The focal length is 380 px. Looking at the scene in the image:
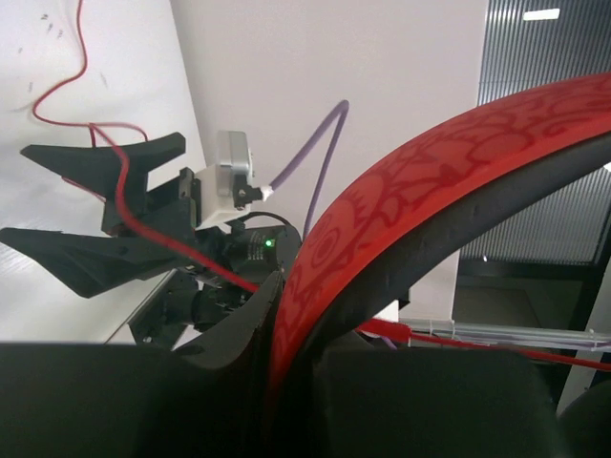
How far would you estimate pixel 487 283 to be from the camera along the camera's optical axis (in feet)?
9.206

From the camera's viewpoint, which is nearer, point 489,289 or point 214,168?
point 214,168

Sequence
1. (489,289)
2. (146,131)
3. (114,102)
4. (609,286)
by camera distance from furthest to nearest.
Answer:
1. (489,289)
2. (609,286)
3. (146,131)
4. (114,102)

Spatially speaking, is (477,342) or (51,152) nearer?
(51,152)

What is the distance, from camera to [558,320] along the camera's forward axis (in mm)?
2798

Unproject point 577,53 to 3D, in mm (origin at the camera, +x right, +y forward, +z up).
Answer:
(1481, 2024, 975)

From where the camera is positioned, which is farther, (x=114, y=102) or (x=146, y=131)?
(x=146, y=131)

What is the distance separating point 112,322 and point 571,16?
2520 millimetres

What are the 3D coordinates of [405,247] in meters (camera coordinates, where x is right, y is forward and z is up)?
(0.018, 0.066, -0.003)

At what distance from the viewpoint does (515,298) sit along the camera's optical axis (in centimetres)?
282.9

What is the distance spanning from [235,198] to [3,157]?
11.07 inches

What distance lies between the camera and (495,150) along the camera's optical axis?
0.209 ft

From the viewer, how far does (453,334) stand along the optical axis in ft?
2.917

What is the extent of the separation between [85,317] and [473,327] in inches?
31.74

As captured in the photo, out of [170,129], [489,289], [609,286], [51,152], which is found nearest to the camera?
[51,152]

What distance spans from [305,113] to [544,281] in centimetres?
267.2

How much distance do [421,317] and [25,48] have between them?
892 millimetres

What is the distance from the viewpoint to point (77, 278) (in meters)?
0.287

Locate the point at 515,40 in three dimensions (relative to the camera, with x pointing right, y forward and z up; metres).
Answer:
(1.153, 2.040, 1.057)

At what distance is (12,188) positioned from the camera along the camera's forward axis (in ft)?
1.311

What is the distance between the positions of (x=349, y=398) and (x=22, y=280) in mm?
497

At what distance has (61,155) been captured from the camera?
0.300m

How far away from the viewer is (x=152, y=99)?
24.98 inches
